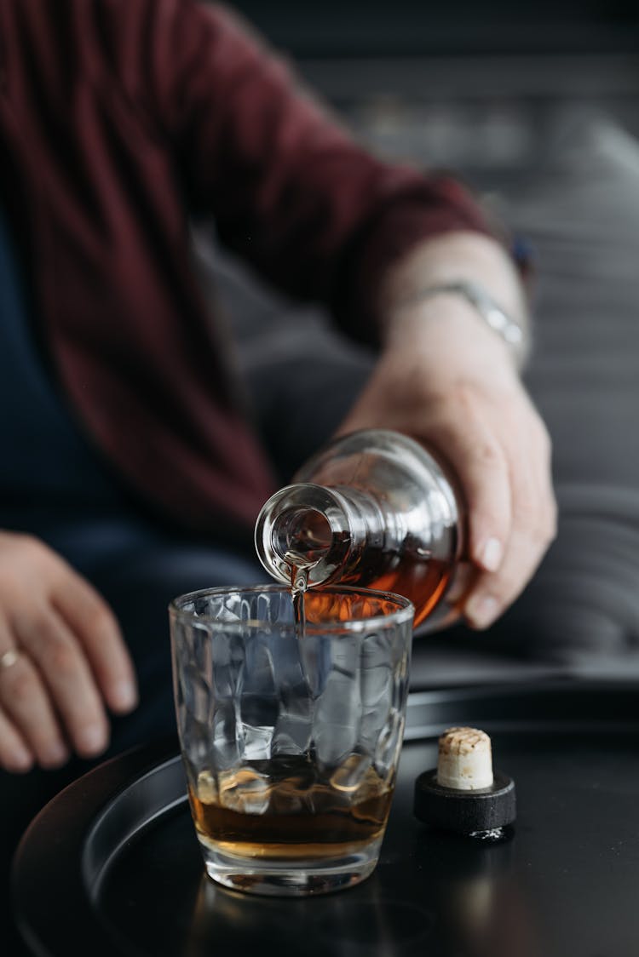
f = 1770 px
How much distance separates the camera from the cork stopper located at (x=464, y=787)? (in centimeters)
60.0 cm
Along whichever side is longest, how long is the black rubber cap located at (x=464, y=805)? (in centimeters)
3.4 cm
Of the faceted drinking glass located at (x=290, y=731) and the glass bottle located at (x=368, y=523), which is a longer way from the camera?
the glass bottle
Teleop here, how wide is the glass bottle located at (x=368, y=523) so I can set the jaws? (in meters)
0.073 m
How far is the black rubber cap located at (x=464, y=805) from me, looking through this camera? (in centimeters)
59.2 cm
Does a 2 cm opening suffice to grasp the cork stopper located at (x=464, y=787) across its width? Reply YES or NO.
NO
